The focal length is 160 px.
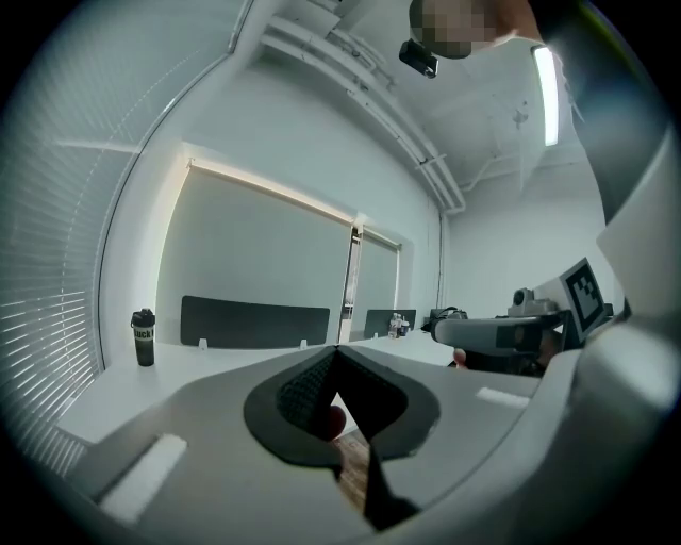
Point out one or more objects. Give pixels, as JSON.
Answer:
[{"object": "black tumbler", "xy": [144, 337]}]

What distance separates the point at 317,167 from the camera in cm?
102.6

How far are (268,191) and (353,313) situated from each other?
1.158 metres

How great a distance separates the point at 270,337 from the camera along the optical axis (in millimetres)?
769

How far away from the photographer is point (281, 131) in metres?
0.861

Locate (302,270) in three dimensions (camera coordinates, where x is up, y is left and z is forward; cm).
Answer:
(-0.2, 23.6, 108.0)

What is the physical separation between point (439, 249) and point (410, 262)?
1.060 m

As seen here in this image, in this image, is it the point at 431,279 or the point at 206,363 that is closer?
the point at 206,363

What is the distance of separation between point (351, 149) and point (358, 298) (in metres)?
1.359

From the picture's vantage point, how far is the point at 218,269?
30.30 inches

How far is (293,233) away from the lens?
1.049m

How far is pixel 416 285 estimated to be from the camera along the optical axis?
174.9 cm

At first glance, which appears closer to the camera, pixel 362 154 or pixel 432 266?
pixel 362 154

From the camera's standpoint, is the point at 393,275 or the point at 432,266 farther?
the point at 432,266

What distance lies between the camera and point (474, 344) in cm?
11.7

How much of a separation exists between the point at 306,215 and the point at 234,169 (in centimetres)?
56.1

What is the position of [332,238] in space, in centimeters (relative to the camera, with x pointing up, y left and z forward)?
(24.8, 3.8, 124.1)

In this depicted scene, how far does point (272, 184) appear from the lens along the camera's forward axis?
3.064 ft
